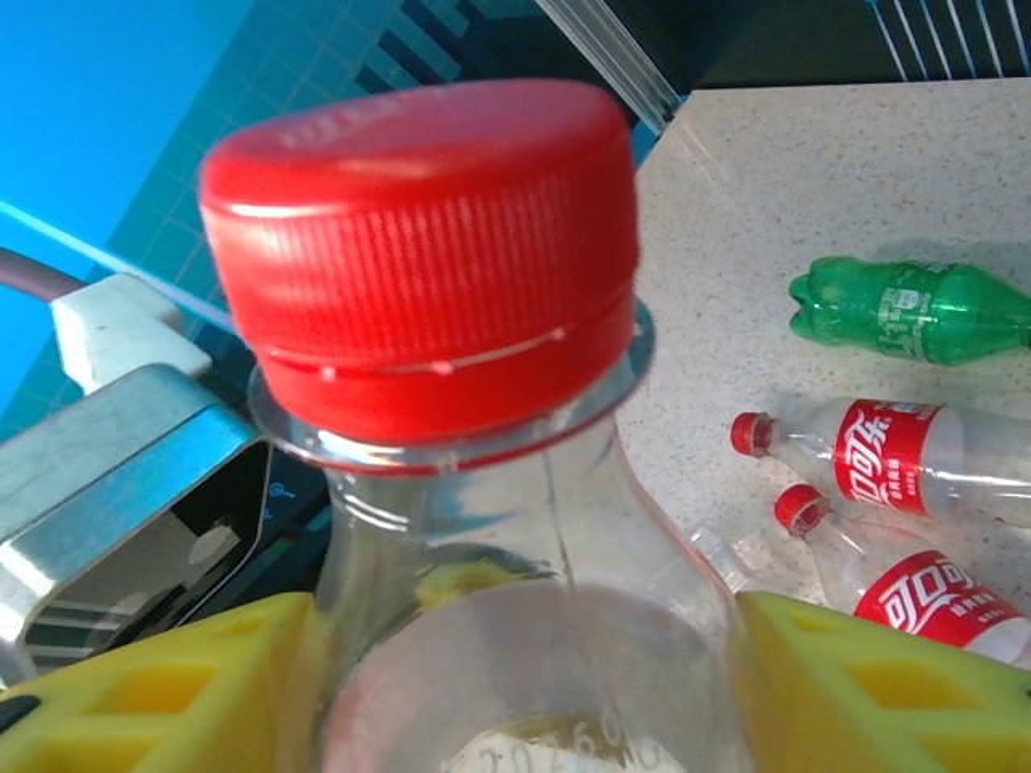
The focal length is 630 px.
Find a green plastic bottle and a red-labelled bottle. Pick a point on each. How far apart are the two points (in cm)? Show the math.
Green plastic bottle: pixel (931, 313), depth ~ 35.7 cm
Red-labelled bottle: pixel (910, 458), depth ~ 32.6 cm
Gap in the image plane ~ 8.6 cm
Depth gap = 35.7 - 32.6 = 3.1 cm
Distance = sqrt(gap in the image plane**2 + depth gap**2) = sqrt(8.6**2 + 3.1**2) = 9.1 cm
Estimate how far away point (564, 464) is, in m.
0.066
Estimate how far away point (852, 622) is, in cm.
7.8
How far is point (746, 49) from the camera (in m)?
0.609
